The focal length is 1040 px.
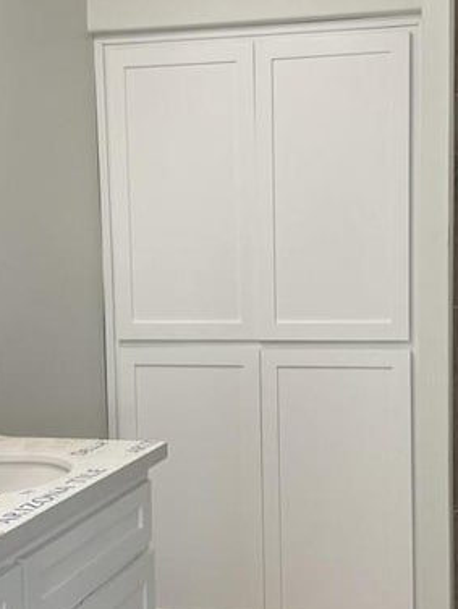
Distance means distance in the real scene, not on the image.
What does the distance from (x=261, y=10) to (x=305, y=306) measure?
0.90 meters

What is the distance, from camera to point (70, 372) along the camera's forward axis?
317cm

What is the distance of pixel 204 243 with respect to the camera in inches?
130

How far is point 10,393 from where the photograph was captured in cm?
280

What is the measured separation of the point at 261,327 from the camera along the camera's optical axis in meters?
3.25

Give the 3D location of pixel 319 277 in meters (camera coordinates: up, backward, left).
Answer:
(0.08, -3.19, -0.28)

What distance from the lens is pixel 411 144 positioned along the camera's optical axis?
3071 millimetres

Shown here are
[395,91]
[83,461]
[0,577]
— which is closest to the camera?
[0,577]

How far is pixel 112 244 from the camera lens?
3387 millimetres

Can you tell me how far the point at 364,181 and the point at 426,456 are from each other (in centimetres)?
83

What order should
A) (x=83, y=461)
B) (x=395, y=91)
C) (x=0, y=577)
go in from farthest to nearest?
(x=395, y=91) → (x=83, y=461) → (x=0, y=577)

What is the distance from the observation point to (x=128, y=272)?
133 inches

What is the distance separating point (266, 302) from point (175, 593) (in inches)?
39.3

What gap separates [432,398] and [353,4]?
1.17 m

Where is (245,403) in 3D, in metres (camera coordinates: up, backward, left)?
(-0.31, -3.29, -0.05)

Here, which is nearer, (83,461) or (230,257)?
(83,461)

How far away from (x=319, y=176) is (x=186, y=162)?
1.42ft

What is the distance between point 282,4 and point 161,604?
6.35 ft

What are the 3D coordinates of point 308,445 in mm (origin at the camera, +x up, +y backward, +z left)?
(-439, -3229, -247)

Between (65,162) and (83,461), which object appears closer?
(83,461)

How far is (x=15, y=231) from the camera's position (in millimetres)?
2855

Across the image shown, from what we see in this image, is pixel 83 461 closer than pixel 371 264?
Yes

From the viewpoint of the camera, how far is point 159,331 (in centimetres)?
336
